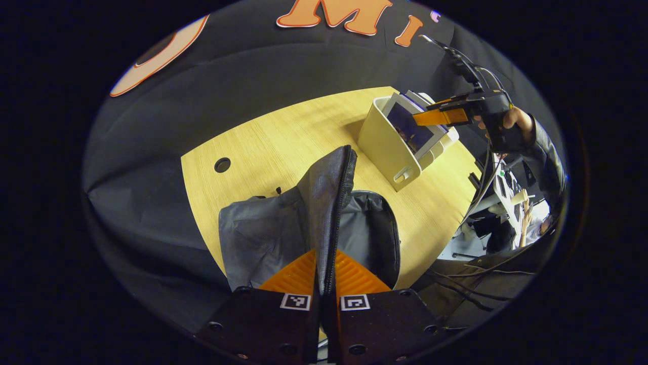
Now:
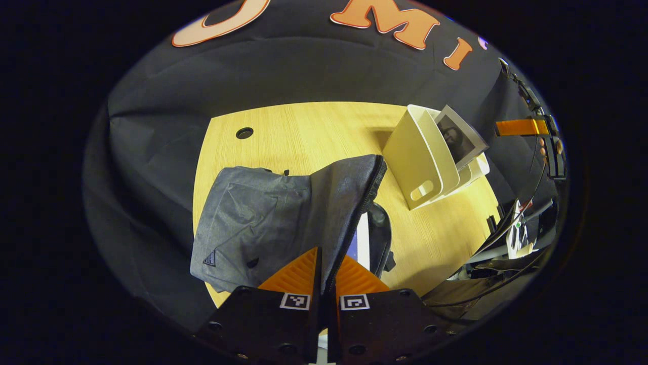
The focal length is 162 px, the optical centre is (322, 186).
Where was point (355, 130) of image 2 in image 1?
[326, 129]
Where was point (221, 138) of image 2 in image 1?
[201, 176]
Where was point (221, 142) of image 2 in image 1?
[203, 180]
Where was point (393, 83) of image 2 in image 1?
[348, 73]
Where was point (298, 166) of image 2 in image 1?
[287, 182]
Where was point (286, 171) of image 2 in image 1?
[278, 189]
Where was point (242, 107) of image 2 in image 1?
[208, 136]
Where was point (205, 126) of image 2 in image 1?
[178, 168]
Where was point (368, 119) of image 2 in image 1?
[335, 114]
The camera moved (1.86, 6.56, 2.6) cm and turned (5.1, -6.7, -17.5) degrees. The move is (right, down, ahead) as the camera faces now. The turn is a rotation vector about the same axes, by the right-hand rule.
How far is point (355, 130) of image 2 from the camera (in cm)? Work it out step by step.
Match in image 1: (326, 129)
Lens distortion: too large to triangulate
Depth by eye ~ 50.9 cm
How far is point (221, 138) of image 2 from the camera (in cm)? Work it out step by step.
Match in image 1: (201, 176)
Lens distortion: too large to triangulate
Depth by eye ~ 42.5 cm
